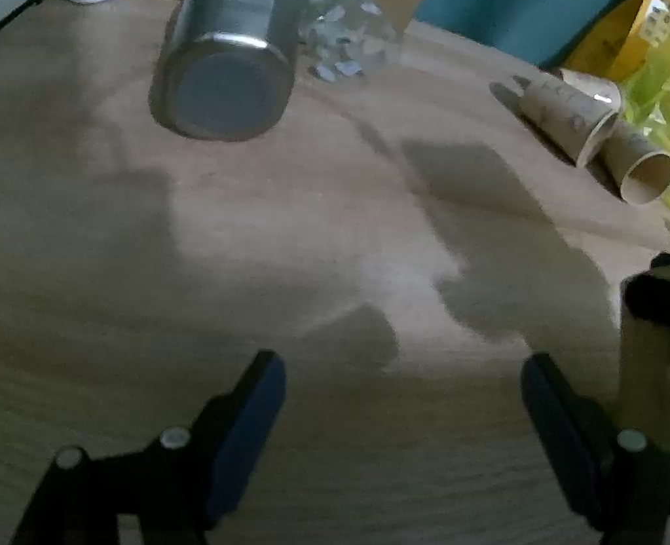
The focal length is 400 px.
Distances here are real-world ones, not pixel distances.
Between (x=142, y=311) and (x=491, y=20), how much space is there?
1.773ft

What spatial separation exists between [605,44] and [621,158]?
9.10 inches

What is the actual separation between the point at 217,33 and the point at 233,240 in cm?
9.7

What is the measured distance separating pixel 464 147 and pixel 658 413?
0.736ft

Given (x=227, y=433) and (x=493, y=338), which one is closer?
(x=227, y=433)

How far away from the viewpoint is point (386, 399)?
0.155 metres

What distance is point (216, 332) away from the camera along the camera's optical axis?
153 mm

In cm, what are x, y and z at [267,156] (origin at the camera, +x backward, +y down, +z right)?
(-21.5, -6.4, -3.9)

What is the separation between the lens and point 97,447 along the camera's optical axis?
11.4 centimetres

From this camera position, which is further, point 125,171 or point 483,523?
point 125,171

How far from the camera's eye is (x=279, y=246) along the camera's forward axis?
0.601 feet

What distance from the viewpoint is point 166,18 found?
0.923 feet

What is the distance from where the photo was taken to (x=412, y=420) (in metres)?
0.152

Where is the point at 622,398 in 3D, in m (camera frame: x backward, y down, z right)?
(-0.147, 0.062, 0.132)

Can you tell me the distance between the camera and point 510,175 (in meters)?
0.275

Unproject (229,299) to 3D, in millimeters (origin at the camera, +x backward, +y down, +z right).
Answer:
(-162, 11, -44)

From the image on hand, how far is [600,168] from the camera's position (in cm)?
34.3

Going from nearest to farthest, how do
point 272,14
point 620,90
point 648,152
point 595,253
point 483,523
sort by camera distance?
1. point 483,523
2. point 272,14
3. point 595,253
4. point 648,152
5. point 620,90

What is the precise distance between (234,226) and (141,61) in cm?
17.0

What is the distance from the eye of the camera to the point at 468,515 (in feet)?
0.433

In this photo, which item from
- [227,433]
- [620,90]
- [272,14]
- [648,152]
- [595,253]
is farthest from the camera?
[620,90]

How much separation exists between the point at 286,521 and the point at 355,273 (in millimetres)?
112

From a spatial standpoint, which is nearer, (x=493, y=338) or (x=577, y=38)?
(x=493, y=338)
